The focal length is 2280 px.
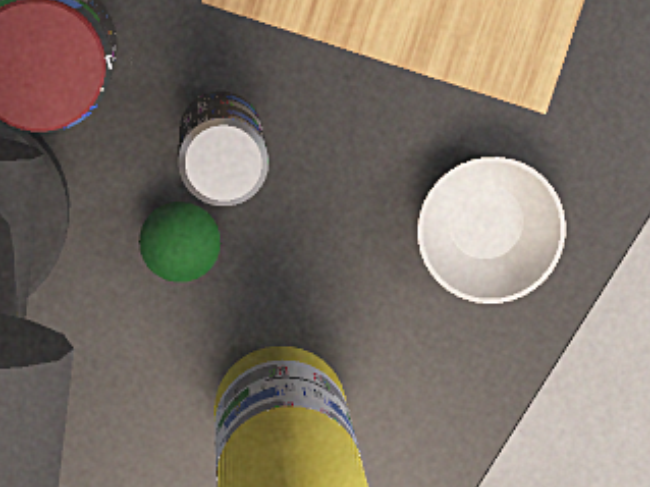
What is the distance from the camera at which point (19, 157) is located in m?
1.362

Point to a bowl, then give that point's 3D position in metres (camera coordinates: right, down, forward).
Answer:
[492,231], at (0.111, -0.008, 1.516)

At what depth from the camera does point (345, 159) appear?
1505 millimetres

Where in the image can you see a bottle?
(288, 469)

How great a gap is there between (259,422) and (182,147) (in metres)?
0.169

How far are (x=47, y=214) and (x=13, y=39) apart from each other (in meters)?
0.152

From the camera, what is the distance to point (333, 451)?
130.0 cm

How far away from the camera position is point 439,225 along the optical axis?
150.7 cm

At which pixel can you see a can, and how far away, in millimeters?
[223,149], 1364 millimeters

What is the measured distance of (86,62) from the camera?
1.357m

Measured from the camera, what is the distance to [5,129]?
4.771 feet

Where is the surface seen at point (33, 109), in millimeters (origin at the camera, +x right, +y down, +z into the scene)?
(-169, -78, 1360)

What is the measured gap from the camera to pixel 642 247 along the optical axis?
2.465 m

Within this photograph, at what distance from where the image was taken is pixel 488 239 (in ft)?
4.975

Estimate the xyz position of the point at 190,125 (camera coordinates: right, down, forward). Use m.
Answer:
(-0.080, -0.071, 1.390)
